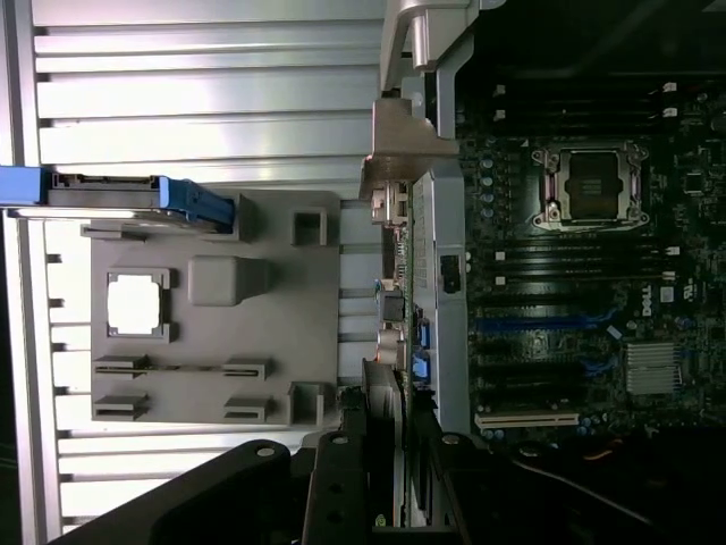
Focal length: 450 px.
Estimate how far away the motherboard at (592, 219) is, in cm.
38.7
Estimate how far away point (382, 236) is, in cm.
38.9
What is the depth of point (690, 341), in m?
0.388
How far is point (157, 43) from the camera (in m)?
0.391
